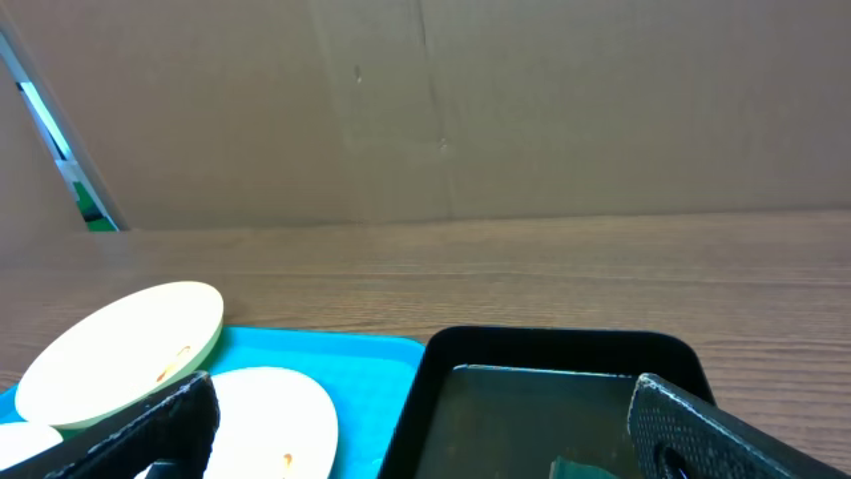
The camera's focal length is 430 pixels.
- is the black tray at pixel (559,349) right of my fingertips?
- Yes.
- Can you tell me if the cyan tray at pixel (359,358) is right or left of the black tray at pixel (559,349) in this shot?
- Left.
